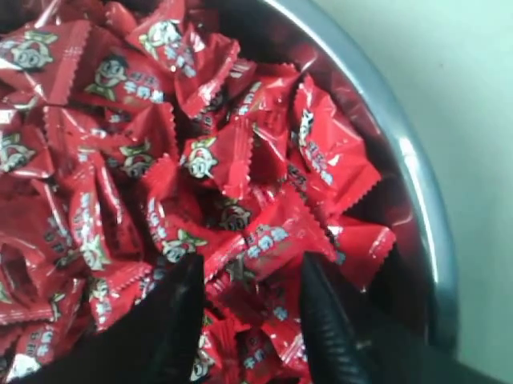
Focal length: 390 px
Where do I need to move, side to side and up and down, to be pointing at the red candies located at (209, 156) (mm)? A rough figure will do. Positive means left and up.
[+14, +33]
find the forward offset of the red candies located at (209, 156) from the fingertips along the gripper's axis
Answer in mm. A rough figure will do.
22
